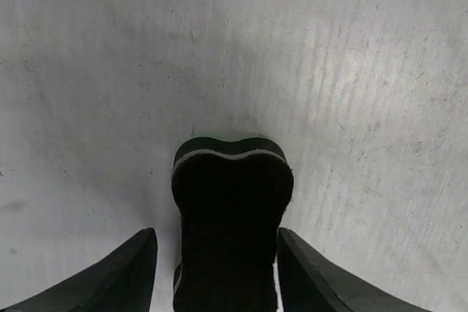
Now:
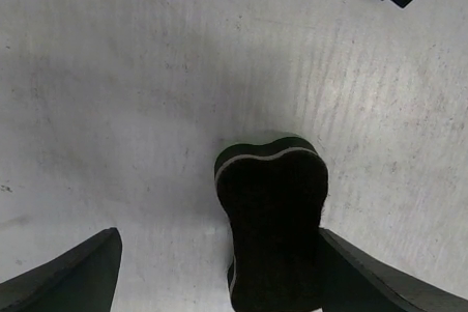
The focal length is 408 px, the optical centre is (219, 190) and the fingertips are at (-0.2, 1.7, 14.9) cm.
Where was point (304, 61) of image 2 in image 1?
[323, 30]
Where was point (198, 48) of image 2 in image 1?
[205, 14]
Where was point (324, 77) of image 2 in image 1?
[344, 47]
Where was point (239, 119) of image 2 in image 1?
[250, 95]
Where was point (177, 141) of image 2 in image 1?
[182, 119]
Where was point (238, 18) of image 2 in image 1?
out of view
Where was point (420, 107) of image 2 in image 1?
[449, 81]
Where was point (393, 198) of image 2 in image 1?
[416, 181]
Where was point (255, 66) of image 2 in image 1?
[268, 36]
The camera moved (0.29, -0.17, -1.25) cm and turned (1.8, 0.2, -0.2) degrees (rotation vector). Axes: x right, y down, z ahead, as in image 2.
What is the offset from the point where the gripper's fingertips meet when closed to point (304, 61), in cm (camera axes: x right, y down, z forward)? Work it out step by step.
Same point in image 1: (323, 30)
Lens distortion: small
Corrected for the turn = (323, 30) rotated by (-1.8, -0.2, 0.2) degrees = (321, 45)
Shift in x = 321 - 304 = 17 px
Pixels from centre = 321 - 219 = 102 px
Depth = (focal length × move right - pixels from centre × move ahead) / shift = (408 × 0.29 - 102 × (-1.25)) / 17 = (118.32 - (-127.5)) / 17 = 245.82 / 17 = 14.5 cm
Right of the camera = (x - centre x) × depth / focal length = (304 - 219) × 14.5 / 408 = 3.0 cm
Down from the camera = (y - centre y) × depth / focal length = (61 - 190) × 14.5 / 408 = -4.6 cm
From the fingertips = (right, down, depth) - fingertips = (3.0, -4.6, 14.5) - (-0.2, 1.7, 14.9) = (3.2, -6.3, -0.4) cm
Would closing now pinch that exact spot? no
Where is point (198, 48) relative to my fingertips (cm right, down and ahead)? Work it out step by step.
Same point in image 1: (205, 14)
Lens distortion: small
Corrected for the turn = (205, 14) rotated by (-1.8, -0.2, 0.2) degrees = (204, 29)
Shift in y = 29 - 48 = -19 px
Pixels from centre = 29 - 190 = -161 px
Depth = (focal length × move down - pixels from centre × move ahead) / shift = (408 × (-0.17) - (-161) × (-1.25)) / (-19) = (-69.36 - 201.25) / (-19) = -270.61 / (-19) = 14.2 cm
Right of the camera = (x - centre x) × depth / focal length = (198 - 219) × 14.2 / 408 = -0.7 cm
Down from the camera = (y - centre y) × depth / focal length = (48 - 190) × 14.2 / 408 = -4.9 cm
From the fingertips = (right, down, depth) - fingertips = (-0.7, -4.9, 14.2) - (-0.2, 1.7, 14.9) = (-0.5, -6.6, -0.7) cm
Would closing now pinch that exact spot? no
